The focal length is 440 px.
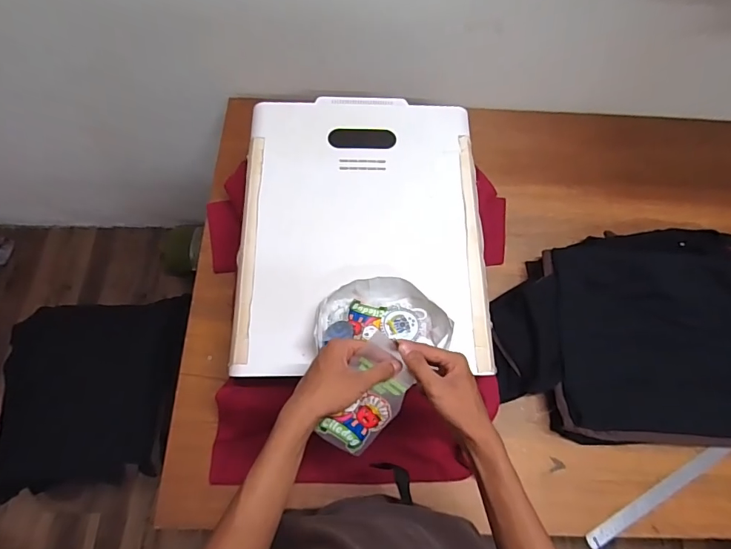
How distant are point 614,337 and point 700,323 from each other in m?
0.151

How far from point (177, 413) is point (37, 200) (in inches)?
58.68

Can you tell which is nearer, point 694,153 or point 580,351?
point 580,351

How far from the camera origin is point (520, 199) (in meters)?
0.959

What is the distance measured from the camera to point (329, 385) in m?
0.481

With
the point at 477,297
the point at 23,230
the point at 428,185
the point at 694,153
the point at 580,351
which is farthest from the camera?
the point at 23,230

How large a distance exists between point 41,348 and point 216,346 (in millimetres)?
536

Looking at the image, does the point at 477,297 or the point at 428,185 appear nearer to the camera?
the point at 477,297

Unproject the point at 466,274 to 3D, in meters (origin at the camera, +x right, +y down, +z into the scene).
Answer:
(0.165, 0.001, 0.712)

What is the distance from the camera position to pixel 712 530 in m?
0.756

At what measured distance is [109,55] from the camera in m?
1.731

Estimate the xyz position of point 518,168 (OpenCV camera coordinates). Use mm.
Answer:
(349, -241, 995)

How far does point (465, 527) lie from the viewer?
0.421 metres

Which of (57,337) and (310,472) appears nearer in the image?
(310,472)

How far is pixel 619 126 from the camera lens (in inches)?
42.35

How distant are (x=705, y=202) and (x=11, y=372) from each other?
1.638 metres

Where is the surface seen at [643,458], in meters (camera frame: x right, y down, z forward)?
(0.498, 0.331, 0.783)

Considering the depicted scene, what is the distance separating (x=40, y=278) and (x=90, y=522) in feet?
3.024

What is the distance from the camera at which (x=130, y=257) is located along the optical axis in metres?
1.733

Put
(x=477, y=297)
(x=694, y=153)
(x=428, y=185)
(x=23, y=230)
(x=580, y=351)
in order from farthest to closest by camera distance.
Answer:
1. (x=23, y=230)
2. (x=694, y=153)
3. (x=580, y=351)
4. (x=428, y=185)
5. (x=477, y=297)

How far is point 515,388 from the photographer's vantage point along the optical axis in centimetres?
81.2

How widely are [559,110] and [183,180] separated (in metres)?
1.645

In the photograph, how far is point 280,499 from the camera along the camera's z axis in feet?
1.403
